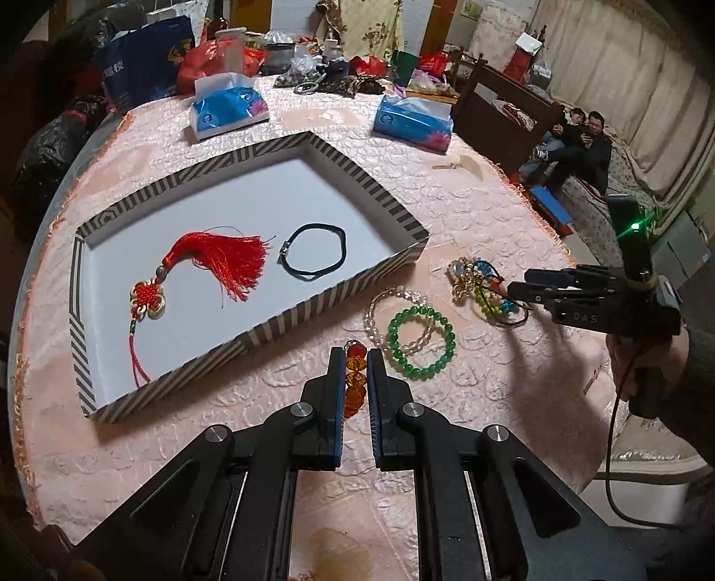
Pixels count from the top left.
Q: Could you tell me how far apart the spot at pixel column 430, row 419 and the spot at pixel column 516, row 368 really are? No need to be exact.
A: 208 mm
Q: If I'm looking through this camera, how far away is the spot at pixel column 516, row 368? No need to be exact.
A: 225 mm
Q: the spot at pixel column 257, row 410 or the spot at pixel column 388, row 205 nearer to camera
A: the spot at pixel column 257, row 410
